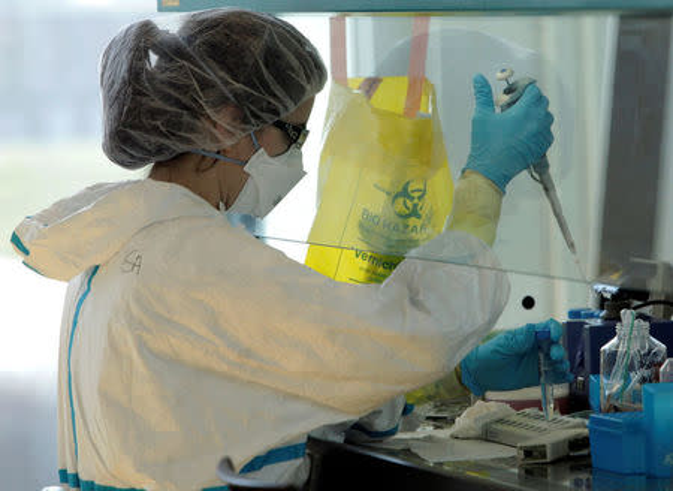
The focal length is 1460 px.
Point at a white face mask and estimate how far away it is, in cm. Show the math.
Pixel: (263, 178)
Edges: (220, 202), (302, 162)
Size in pixels = √((302 - 220)² + (202 - 162)²) = 91 px
Physical size ≈ 11.9 cm
Distance = focal length × physical size / size in pixels = 1460 × 11.9 / 91 = 190.9 cm
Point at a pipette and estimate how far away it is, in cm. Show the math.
Pixel: (540, 165)
Edges: (503, 69), (582, 277)
Size in pixels = √((582 - 503)² + (277 - 69)²) = 222 px
Physical size ≈ 26.5 cm
Distance = focal length × physical size / size in pixels = 1460 × 26.5 / 222 = 174.3 cm
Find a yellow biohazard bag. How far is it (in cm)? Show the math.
Pixel: (380, 171)
Edges: (362, 282), (419, 18)
Size in pixels = √((419 - 362)² + (282 - 18)²) = 270 px
Physical size ≈ 35.7 cm
Distance = focal length × physical size / size in pixels = 1460 × 35.7 / 270 = 193.0 cm
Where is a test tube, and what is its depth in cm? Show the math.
Pixel: (545, 370)
Edges: (542, 328), (548, 419)
Size in pixels = √((548 - 542)² + (419 - 328)²) = 91 px
Physical size ≈ 12.6 cm
Distance = focal length × physical size / size in pixels = 1460 × 12.6 / 91 = 202.2 cm
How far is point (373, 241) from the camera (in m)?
1.953
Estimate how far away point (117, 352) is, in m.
1.760
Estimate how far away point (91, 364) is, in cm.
178.8
